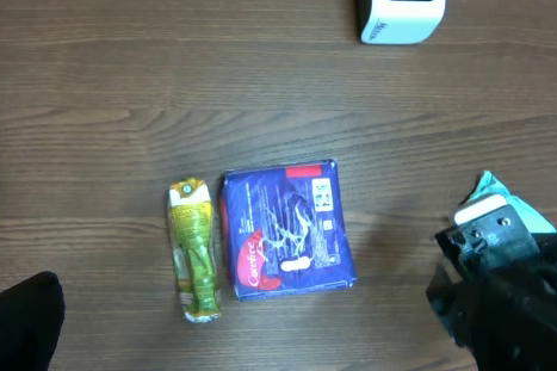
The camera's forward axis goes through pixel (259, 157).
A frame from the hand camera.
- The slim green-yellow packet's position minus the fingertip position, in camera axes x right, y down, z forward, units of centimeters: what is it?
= -6.7, 1.3, 28.3
